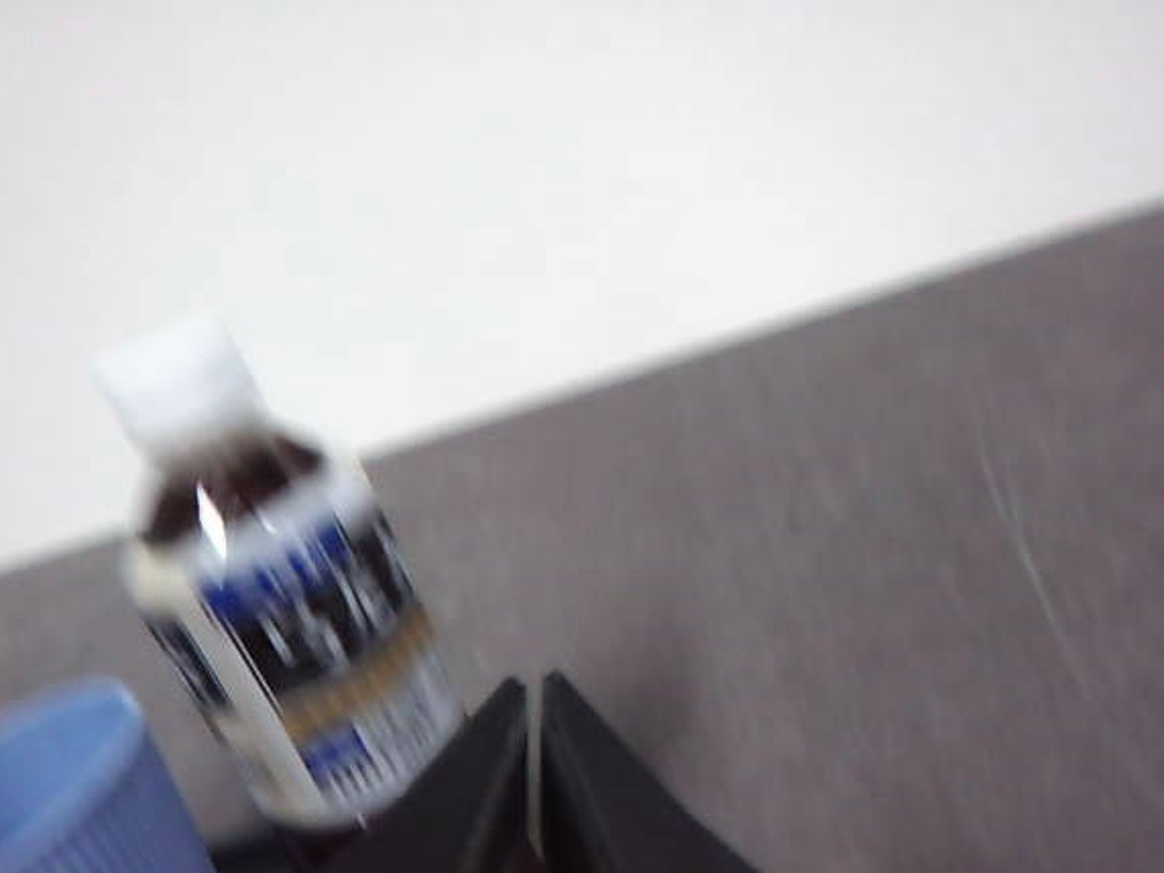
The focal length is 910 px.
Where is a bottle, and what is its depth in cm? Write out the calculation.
Location: (265, 578)
Endpoints: (155, 634), (384, 520)
Size in the image = sqrt((384 - 155)^2 + (634 - 520)^2) = 256 px
Real size ≈ 5.7 cm
Distance = focal length * real size / size in the image = 910 * 5.7 / 256 = 20.3 cm
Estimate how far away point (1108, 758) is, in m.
0.286
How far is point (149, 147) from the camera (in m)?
0.642
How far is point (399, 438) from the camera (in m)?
0.739
